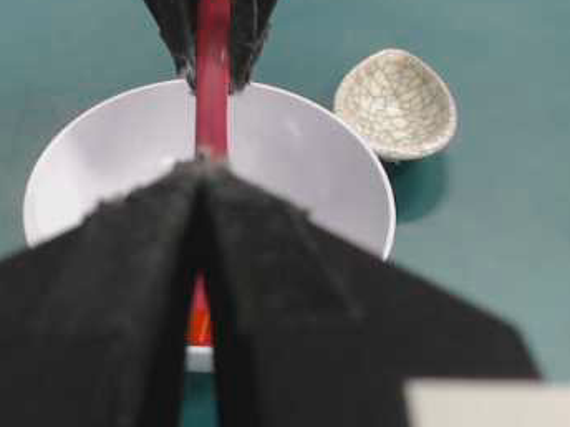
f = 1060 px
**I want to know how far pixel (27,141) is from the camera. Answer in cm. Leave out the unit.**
49.3

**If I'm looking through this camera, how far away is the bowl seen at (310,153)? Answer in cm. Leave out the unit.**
45.3

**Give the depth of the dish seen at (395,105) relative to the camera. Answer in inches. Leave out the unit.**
20.4

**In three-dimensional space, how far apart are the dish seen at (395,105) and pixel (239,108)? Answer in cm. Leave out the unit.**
8.6

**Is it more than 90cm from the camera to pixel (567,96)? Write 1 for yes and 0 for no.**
0

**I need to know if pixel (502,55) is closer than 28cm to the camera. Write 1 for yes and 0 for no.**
0

